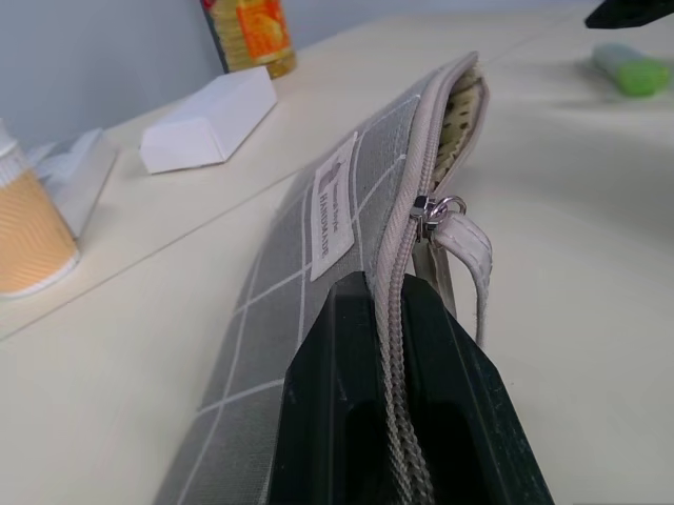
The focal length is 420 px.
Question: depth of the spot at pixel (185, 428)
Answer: 0.155 m

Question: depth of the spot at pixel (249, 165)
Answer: 0.357 m

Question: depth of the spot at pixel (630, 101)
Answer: 0.287 m

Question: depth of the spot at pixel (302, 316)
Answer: 0.129 m

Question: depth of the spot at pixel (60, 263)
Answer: 0.278 m

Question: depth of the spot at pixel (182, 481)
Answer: 0.132 m

